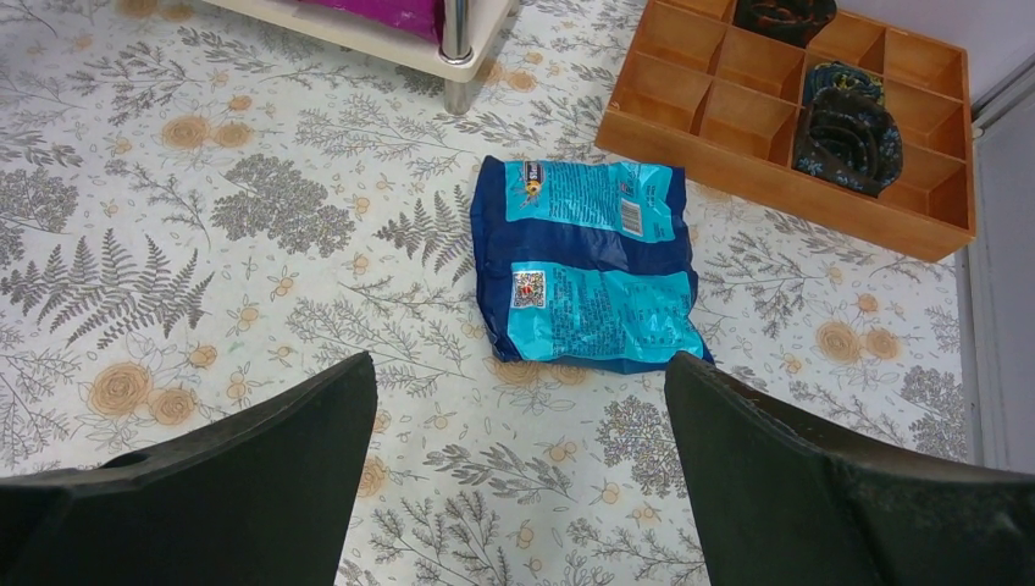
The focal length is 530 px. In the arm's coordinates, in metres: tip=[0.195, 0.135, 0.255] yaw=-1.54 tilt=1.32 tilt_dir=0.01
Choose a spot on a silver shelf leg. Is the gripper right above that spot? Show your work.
Silver shelf leg: pixel (458, 54)
Going straight down, the gripper lands at: (488, 475)
Offset right in the image ~ -0.039 m
Offset up in the image ~ 0.336 m
Image right, in the arm's axes = (cos(yaw), sin(yaw)) = (cos(-1.54), sin(-1.54)) = (0.031, -1.000)
Image up, in the arm's axes = (-sin(yaw), cos(yaw)) = (1.000, 0.031)
Move = offset right * image right + offset up * image up = -0.039 * (0.031, -1.000) + 0.336 * (1.000, 0.031) = (0.335, 0.049) m
Goal = tip + move = (0.195, 0.135) + (0.335, 0.049) = (0.530, 0.184) m
Distance to move = sqrt(0.335**2 + 0.049**2) = 0.339 m
Lined up (within 0.02 m)? 0.339 >= 0.02, so no
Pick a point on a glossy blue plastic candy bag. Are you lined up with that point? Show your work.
Glossy blue plastic candy bag: pixel (587, 277)
Going straight down, the gripper lands at: (488, 475)
Offset right in the image ~ 0.072 m
Offset up in the image ~ 0.145 m
Image right, in the arm's axes = (cos(yaw), sin(yaw)) = (cos(-1.54), sin(-1.54)) = (0.031, -1.000)
Image up, in the arm's axes = (-sin(yaw), cos(yaw)) = (1.000, 0.031)
Move = offset right * image right + offset up * image up = 0.072 * (0.031, -1.000) + 0.145 * (1.000, 0.031) = (0.147, -0.068) m
Goal = tip + move = (0.195, 0.135) + (0.147, -0.068) = (0.342, 0.067) m
Distance to move = sqrt(0.147**2 + (-0.068)**2) = 0.162 m
Lined up (within 0.02 m)? 0.162 >= 0.02, so no
